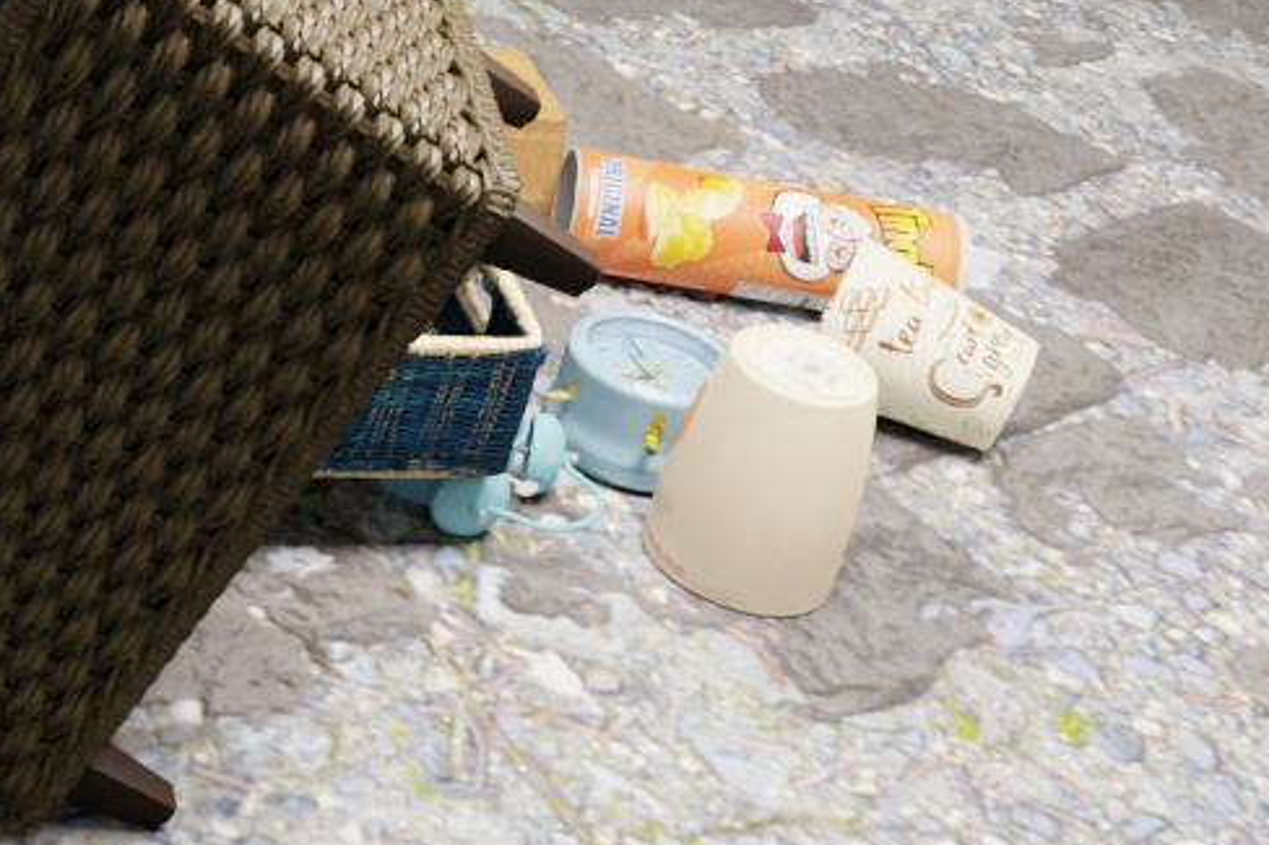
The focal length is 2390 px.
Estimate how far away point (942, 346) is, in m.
1.147
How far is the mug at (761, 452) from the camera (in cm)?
103.0
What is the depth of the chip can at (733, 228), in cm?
125.5
